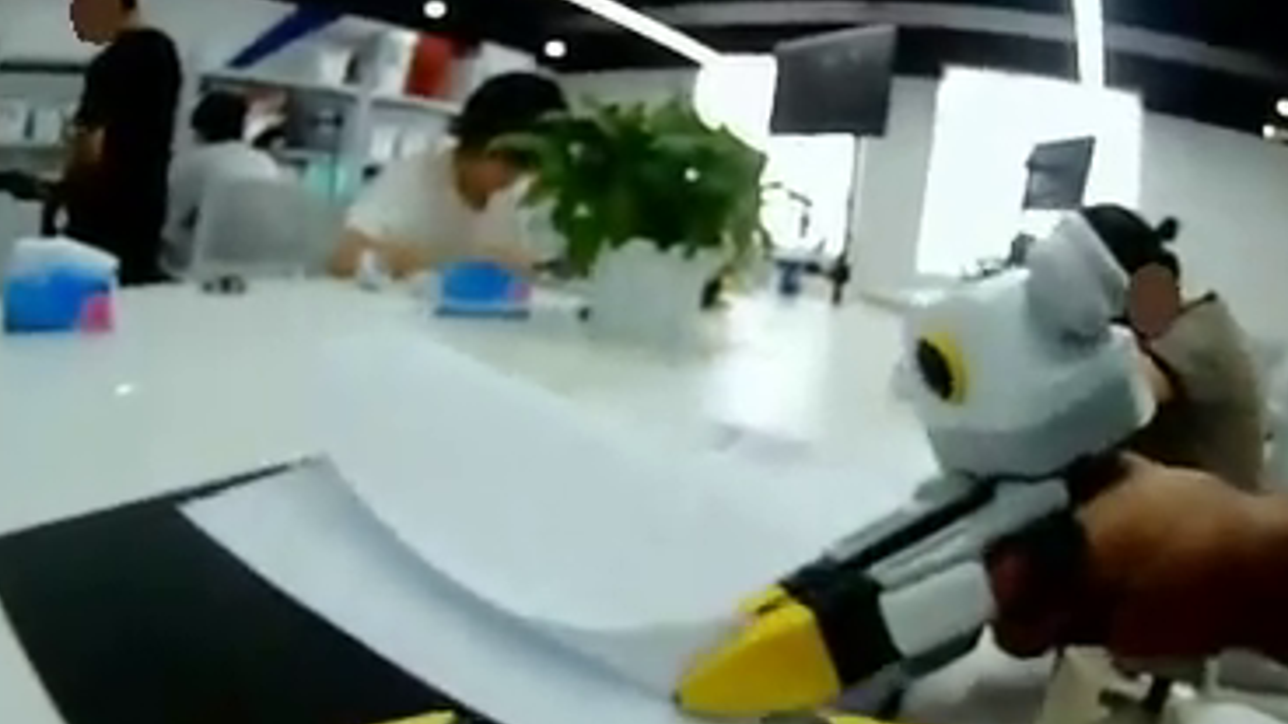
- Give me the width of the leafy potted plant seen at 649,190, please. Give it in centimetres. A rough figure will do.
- approx. 26 cm
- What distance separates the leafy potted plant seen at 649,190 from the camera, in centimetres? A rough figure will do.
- approx. 82 cm
